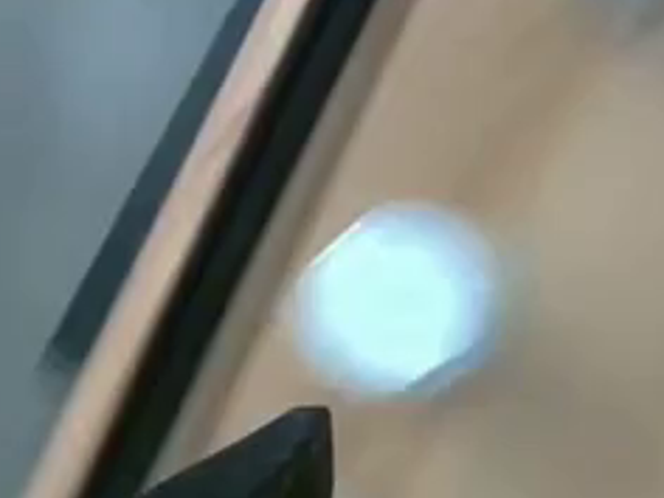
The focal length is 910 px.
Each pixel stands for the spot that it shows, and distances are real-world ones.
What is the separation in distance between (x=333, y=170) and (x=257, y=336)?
0.07 metres

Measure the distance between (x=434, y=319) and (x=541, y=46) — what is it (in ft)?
0.40

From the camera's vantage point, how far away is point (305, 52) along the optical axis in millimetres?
373

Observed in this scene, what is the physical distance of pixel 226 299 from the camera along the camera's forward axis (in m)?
0.38

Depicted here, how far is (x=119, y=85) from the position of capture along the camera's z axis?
1384 millimetres

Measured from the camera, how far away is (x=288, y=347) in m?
0.36

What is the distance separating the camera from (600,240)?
0.32 m

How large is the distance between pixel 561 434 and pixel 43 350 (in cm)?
114.8

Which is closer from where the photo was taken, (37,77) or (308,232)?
(308,232)

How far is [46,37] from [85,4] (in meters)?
0.07

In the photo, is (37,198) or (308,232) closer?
(308,232)

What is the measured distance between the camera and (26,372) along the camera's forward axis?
1.35 meters

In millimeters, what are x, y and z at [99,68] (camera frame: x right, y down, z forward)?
(-321, -255, 1396)

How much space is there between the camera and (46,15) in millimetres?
1429

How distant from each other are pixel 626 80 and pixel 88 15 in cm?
121.0

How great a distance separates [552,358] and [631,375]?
28 mm

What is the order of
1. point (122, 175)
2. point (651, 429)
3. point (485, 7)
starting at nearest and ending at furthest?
point (651, 429) → point (485, 7) → point (122, 175)

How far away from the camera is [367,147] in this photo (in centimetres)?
34.4

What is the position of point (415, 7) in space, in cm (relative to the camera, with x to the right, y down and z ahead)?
(3.3, -9.2, 35.0)

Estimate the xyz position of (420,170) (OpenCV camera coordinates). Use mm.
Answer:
(34, -29, 337)

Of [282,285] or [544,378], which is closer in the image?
[544,378]

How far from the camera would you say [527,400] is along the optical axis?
0.31 m

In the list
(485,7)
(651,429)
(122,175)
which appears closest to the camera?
(651,429)
